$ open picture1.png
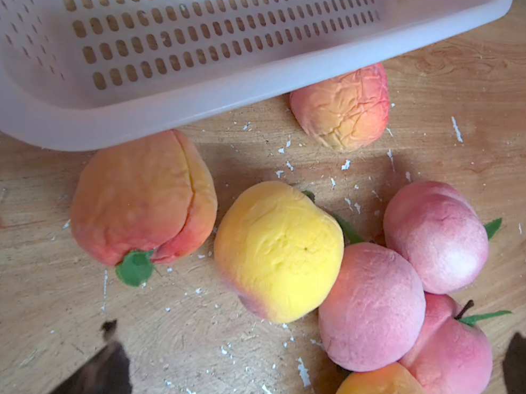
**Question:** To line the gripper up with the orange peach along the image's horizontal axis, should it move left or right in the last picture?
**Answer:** right

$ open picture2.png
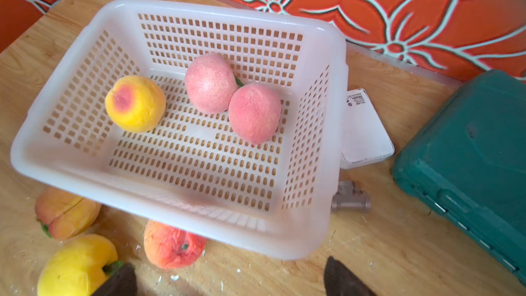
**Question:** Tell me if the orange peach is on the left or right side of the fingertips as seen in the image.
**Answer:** left

